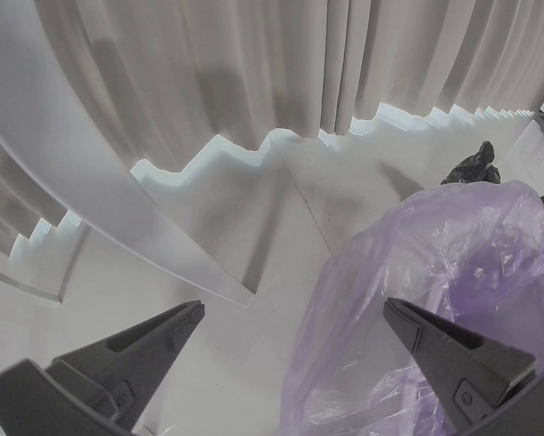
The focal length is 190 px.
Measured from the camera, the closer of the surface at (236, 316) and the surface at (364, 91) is the surface at (236, 316).
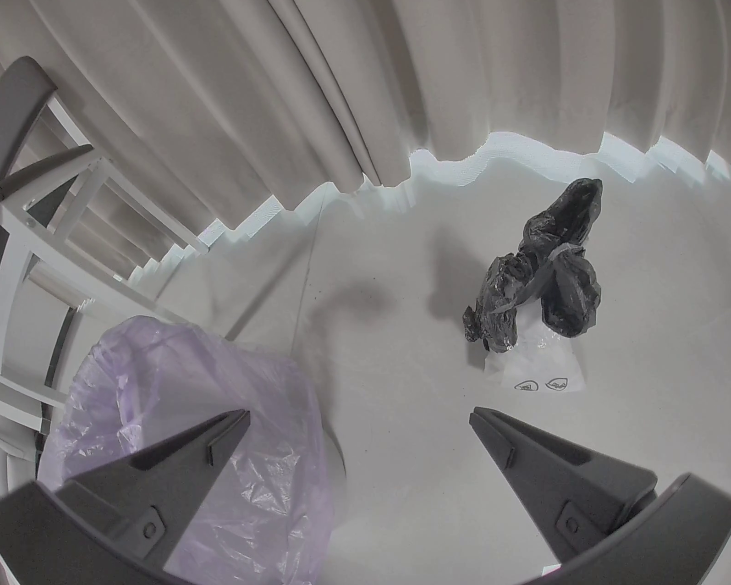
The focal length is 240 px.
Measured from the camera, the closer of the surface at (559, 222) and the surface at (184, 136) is the surface at (559, 222).
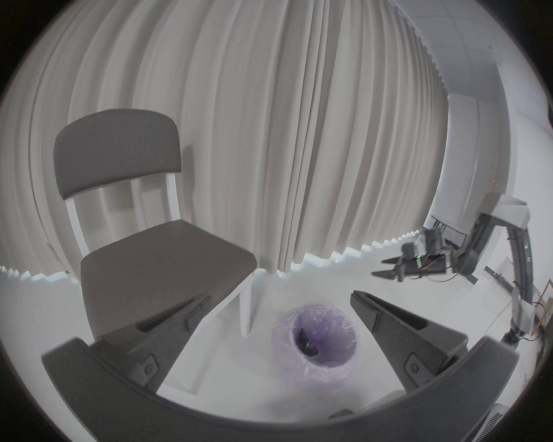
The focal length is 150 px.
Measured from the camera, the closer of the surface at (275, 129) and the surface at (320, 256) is the surface at (275, 129).
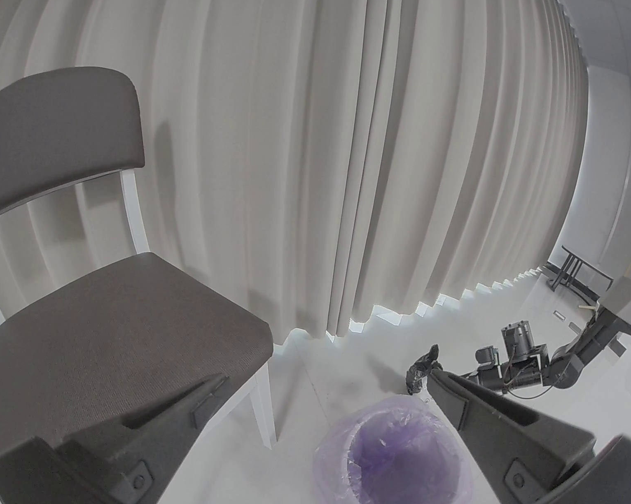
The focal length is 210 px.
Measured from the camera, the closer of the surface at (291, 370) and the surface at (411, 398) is the surface at (411, 398).
